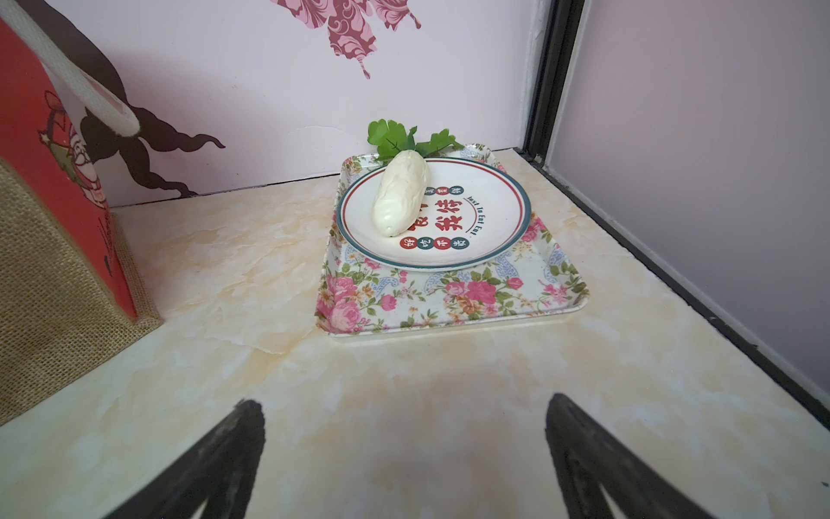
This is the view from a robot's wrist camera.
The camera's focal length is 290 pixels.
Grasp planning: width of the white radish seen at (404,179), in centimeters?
5 cm wide.
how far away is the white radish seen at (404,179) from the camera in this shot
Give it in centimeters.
About 30 cm from the camera.
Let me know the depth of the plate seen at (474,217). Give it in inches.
Close to 13 in.
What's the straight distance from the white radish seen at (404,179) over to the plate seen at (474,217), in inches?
Approximately 3 in.
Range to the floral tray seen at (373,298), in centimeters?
26 cm or so.
